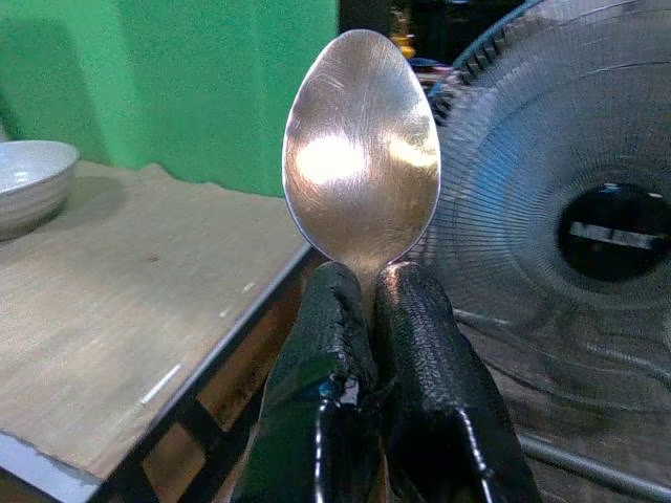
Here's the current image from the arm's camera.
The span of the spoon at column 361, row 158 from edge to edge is 4.7 cm.
